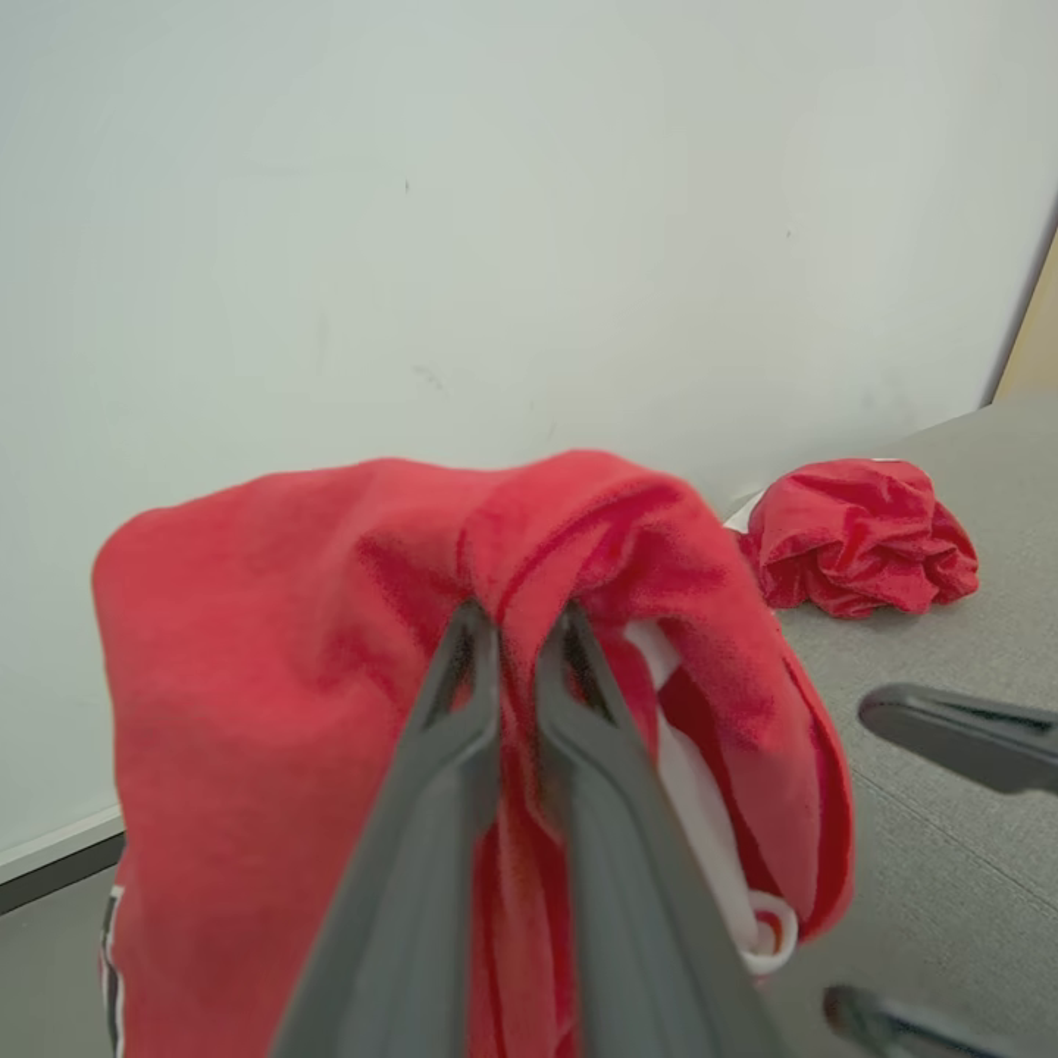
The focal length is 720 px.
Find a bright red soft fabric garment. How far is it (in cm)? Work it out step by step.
Pixel: (855, 545)
Edge pixels: (849, 459), (863, 615)
Apparent size = sqrt((863 - 849)^2 + (615 - 459)^2) = 157 px
True size ≈ 11.0 cm
Depth = focal length * true size / apparent size = 720 * 11.0 / 157 = 50.4 cm
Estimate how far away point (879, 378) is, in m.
1.220
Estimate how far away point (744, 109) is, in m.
0.775
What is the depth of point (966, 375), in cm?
144.4
